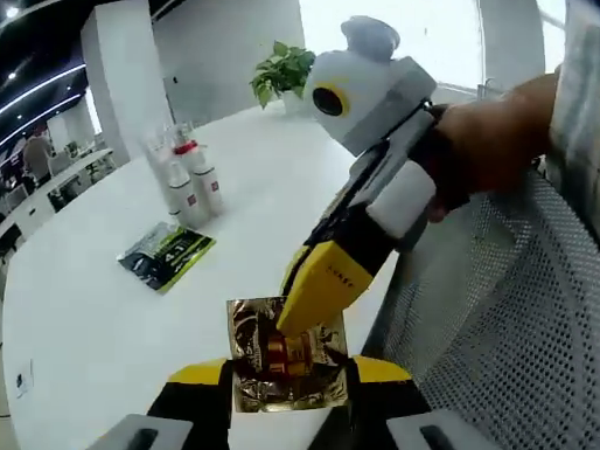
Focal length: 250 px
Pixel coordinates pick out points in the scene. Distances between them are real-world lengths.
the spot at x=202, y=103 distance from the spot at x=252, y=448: 353 centimeters
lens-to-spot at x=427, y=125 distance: 11 centimeters
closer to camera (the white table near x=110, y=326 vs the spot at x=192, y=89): the white table near x=110, y=326
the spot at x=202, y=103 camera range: 287 centimeters
